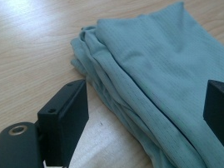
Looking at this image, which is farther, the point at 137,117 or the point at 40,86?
the point at 40,86

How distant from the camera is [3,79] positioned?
0.610ft

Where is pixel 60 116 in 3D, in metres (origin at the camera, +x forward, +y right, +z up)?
(0.069, -0.019, -0.012)

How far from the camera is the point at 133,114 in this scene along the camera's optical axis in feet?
0.409

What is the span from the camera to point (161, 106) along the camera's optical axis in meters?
0.117

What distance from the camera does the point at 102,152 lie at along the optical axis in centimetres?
14.4

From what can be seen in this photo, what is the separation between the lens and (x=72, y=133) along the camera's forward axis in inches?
3.17

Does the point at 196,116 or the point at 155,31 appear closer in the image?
the point at 196,116

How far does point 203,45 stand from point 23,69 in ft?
0.610

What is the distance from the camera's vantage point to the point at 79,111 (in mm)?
88

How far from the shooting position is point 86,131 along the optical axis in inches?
6.07

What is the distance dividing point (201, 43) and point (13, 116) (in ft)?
0.623

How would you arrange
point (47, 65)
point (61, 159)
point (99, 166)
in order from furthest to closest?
1. point (47, 65)
2. point (99, 166)
3. point (61, 159)

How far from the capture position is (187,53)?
0.544 ft

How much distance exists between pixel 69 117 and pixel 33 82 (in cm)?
12.2

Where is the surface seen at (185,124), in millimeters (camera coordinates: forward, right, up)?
(109, 46, -25)

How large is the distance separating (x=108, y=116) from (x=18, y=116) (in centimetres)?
7.6

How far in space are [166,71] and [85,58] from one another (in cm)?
7.4

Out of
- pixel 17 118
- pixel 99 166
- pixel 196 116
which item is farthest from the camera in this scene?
pixel 17 118

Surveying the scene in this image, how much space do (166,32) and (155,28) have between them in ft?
0.040

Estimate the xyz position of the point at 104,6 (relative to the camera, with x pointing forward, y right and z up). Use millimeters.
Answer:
(260, -10, 111)

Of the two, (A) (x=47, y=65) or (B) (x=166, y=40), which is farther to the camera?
(A) (x=47, y=65)

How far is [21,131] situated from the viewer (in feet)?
0.228
